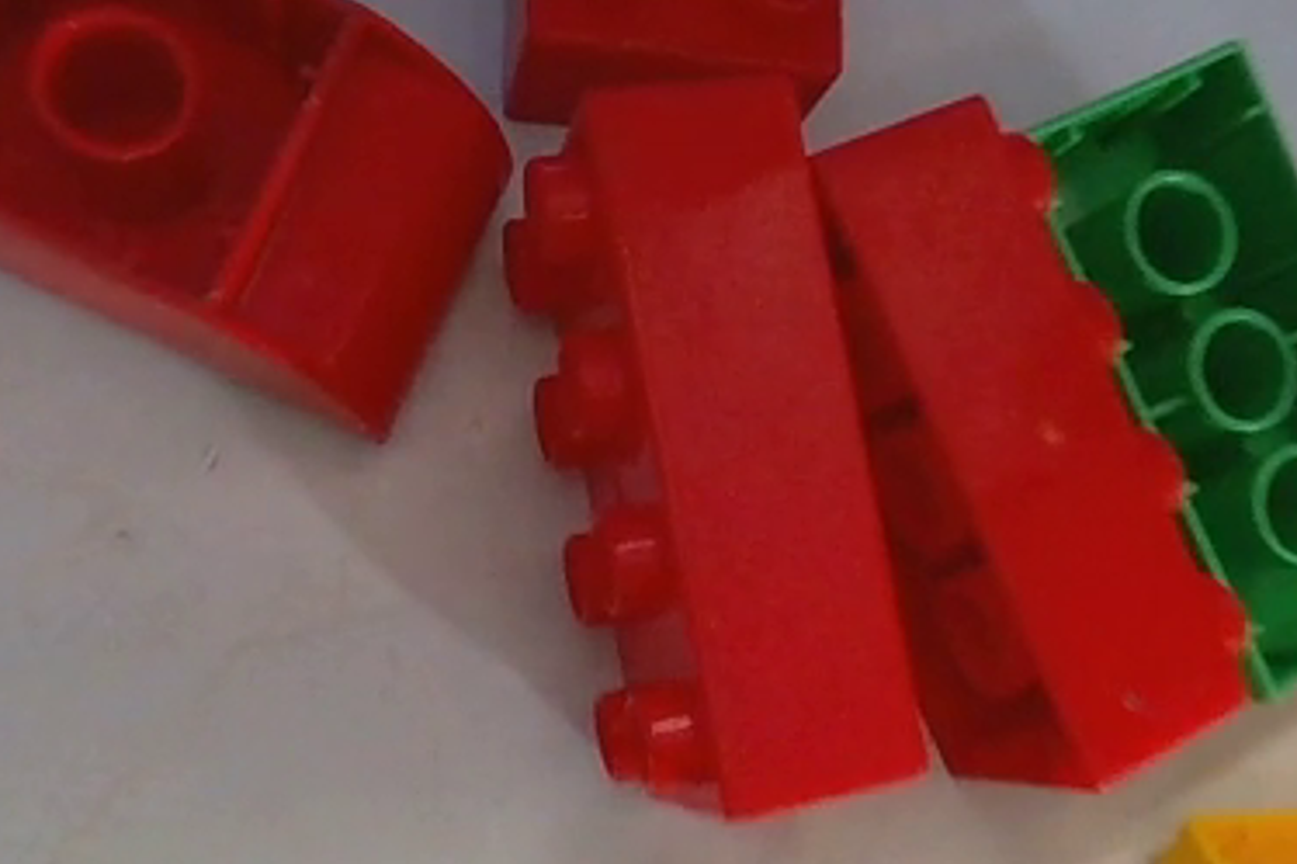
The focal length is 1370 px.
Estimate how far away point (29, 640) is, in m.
0.127
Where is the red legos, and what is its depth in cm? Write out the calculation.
Pixel: (740, 456)
Edges: (632, 84), (776, 812)
Span in the image = √((776 - 632)² + (812 - 84)²) = 742 px
True span ≈ 6.3 cm
Depth = focal length · true span / span in the image = 1370 · 6.3 / 742 = 11.6 cm
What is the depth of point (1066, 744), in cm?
12.5
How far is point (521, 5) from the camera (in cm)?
12.8
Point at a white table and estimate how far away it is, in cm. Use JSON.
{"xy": [81, 837], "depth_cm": 12.8}
